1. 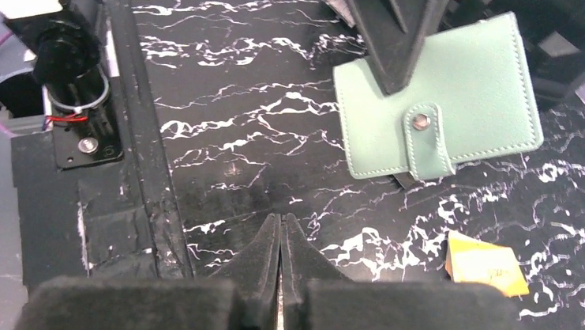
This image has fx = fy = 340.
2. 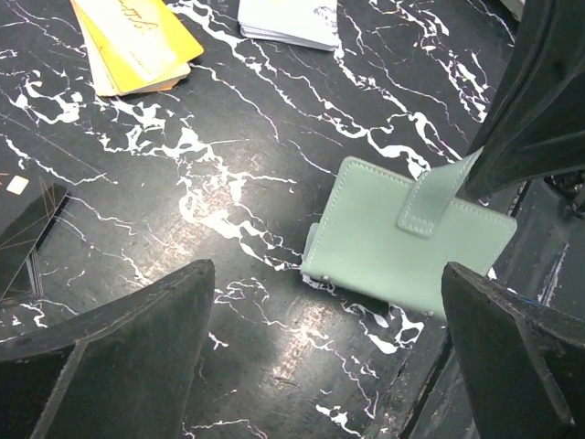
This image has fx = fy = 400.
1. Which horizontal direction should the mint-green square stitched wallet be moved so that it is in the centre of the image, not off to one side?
left
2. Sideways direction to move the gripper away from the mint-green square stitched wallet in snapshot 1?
left
